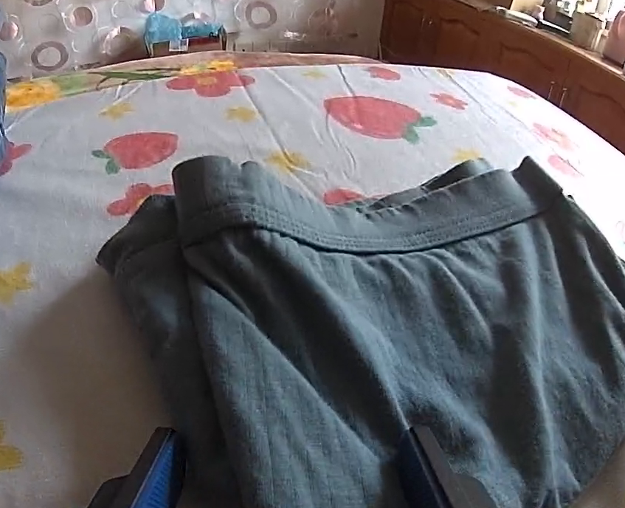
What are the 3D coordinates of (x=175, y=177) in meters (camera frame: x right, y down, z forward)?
(-0.047, -0.027, 0.153)

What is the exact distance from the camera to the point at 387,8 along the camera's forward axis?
79.11 inches

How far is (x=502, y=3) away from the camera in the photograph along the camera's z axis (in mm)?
1452

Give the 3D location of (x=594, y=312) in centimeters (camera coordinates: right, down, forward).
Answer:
(10.7, 1.8, 14.9)

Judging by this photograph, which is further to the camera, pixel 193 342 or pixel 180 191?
pixel 180 191

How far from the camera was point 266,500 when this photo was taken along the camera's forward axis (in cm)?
8.9

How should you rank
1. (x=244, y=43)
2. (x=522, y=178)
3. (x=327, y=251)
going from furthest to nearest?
(x=244, y=43), (x=522, y=178), (x=327, y=251)

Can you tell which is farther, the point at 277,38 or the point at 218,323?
the point at 277,38

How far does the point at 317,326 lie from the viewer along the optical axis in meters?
0.123

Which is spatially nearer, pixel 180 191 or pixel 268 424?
pixel 268 424

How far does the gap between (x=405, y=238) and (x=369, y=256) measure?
0.065ft

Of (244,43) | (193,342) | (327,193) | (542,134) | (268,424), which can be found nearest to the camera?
(268,424)

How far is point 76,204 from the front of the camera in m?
0.207

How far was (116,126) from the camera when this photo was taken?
275 mm

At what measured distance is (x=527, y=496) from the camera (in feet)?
0.342

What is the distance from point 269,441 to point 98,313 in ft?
0.302

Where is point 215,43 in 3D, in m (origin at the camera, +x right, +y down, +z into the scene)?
(-0.373, -0.859, 1.673)

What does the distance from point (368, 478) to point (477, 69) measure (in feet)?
5.999

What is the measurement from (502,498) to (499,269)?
0.084 m

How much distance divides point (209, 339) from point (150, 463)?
1.47 inches

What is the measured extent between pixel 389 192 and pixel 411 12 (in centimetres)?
200.7

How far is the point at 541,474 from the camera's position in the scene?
4.23 inches

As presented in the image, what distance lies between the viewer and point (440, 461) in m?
0.091
